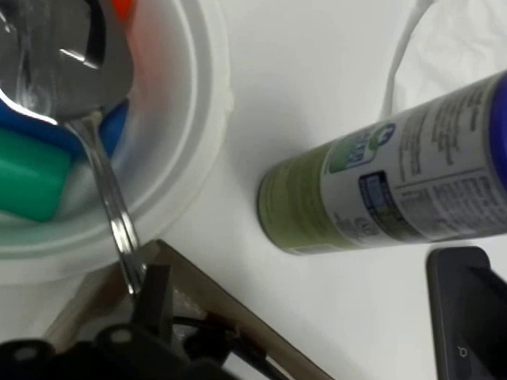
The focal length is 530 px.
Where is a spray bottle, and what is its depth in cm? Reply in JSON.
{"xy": [499, 161], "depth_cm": 14.5}
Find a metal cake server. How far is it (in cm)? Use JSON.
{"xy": [61, 63], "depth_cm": 17.6}
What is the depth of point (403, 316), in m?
0.296
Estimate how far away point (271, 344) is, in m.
0.217
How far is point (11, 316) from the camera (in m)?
0.211
